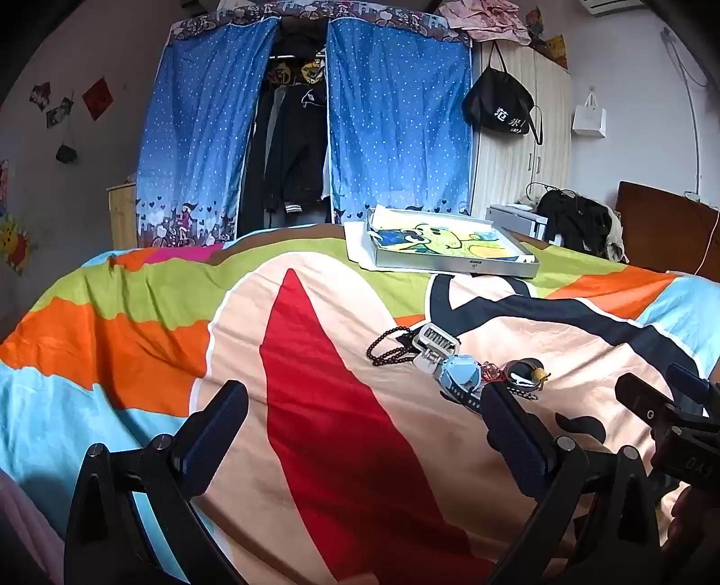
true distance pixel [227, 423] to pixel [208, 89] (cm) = 137.8
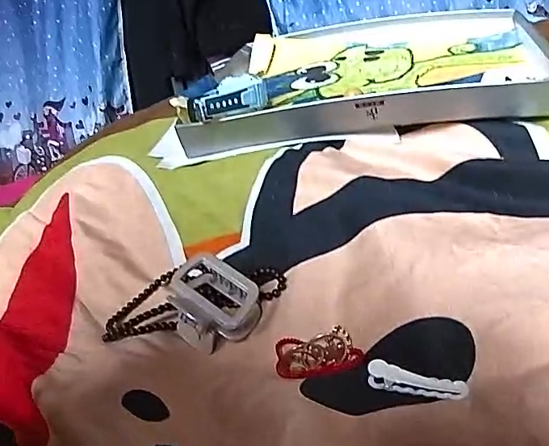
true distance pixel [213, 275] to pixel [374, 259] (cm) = 10.9
